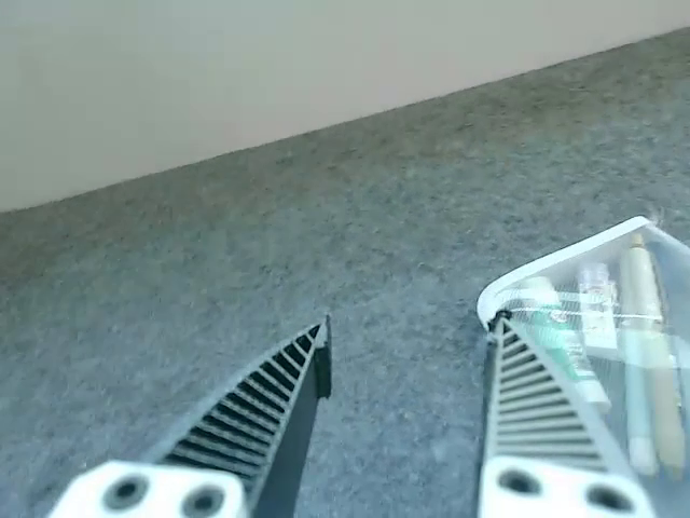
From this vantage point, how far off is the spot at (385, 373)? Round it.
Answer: Around 12 in.
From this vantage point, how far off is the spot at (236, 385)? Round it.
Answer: Around 4 in.
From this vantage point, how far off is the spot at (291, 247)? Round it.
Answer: Around 16 in.
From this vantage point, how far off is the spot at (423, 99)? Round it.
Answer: Around 20 in.
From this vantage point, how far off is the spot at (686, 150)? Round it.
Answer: Around 16 in.
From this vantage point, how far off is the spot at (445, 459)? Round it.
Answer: Around 10 in.
